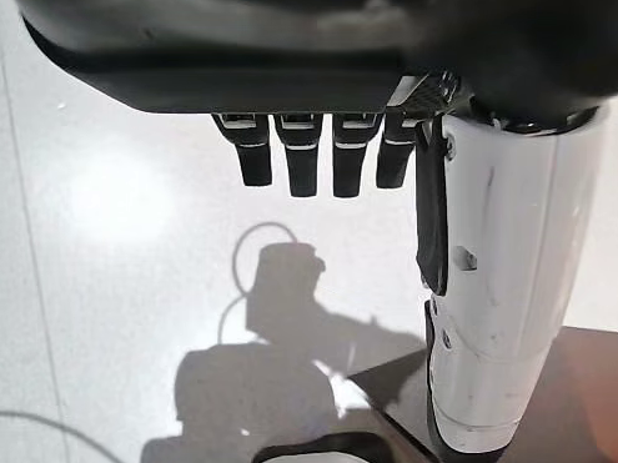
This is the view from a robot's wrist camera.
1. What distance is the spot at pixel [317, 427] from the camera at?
52.7 centimetres.
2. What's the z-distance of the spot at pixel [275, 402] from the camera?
53.0 centimetres.
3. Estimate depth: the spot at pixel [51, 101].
59.8 centimetres.
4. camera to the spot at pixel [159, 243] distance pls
56.3 centimetres.
